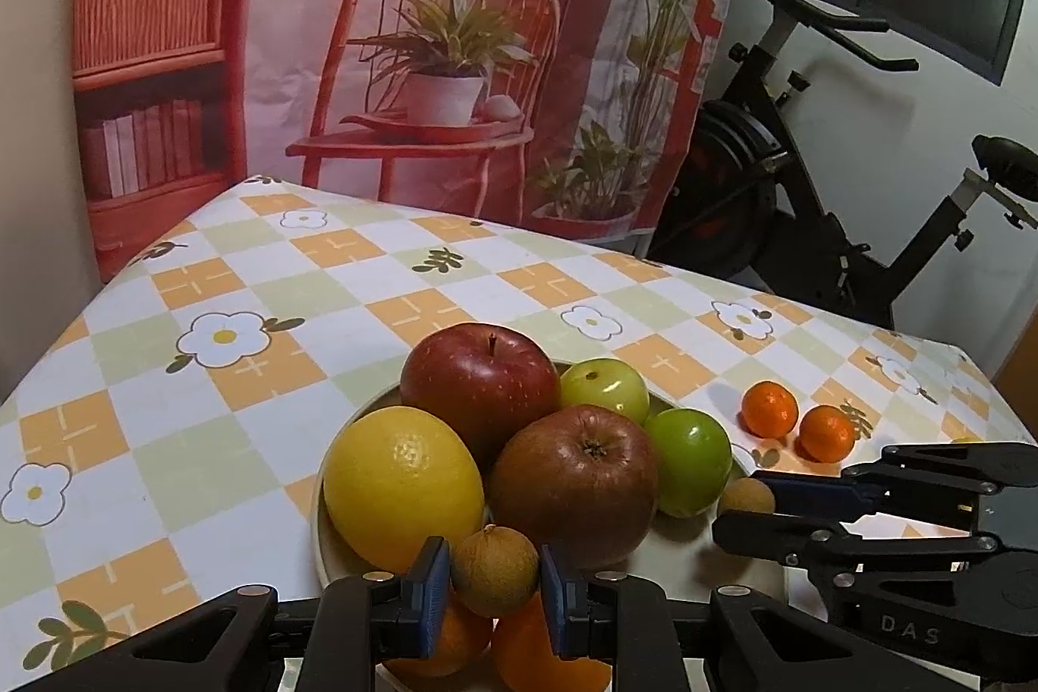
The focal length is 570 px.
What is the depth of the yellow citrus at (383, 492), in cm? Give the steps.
Real size: about 5.3 cm
Opposite edges: (330, 518), (468, 453)
Size in pixels = sqrt((468 - 330)^2 + (518 - 453)^2) = 153 px
Depth = focal length * real size / size in pixels = 570 * 5.3 / 153 = 19.7 cm
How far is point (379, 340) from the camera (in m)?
0.323
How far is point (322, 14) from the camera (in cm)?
56.3
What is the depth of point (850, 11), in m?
1.047
